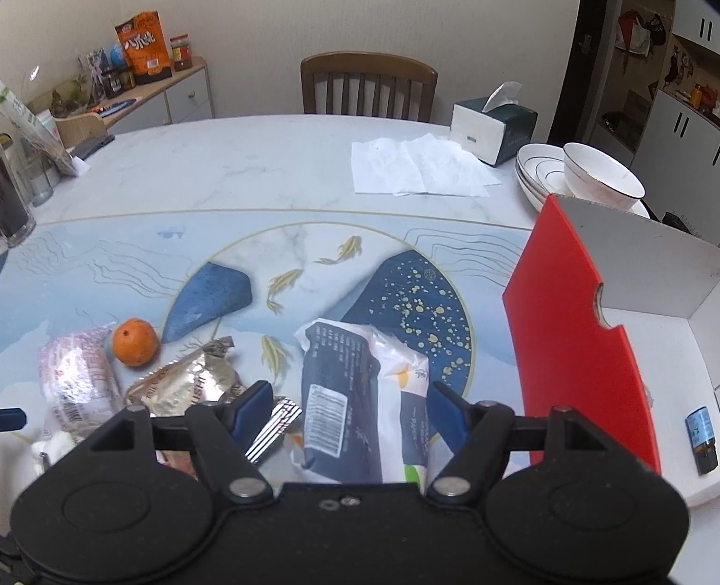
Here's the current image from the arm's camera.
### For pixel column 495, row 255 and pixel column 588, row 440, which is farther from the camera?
pixel column 495, row 255

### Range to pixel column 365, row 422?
16.3 cm

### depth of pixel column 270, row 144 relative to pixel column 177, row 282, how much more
19.1 cm

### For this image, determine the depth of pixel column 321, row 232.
33.9 cm

